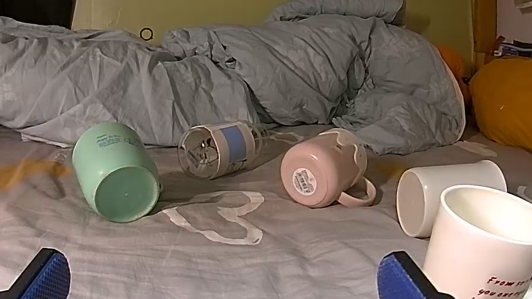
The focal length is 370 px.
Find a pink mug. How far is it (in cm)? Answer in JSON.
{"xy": [323, 166], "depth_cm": 40.3}
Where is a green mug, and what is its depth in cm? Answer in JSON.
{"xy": [115, 171], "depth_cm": 34.8}
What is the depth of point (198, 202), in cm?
42.8
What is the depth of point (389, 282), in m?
0.098
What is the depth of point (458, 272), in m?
0.153
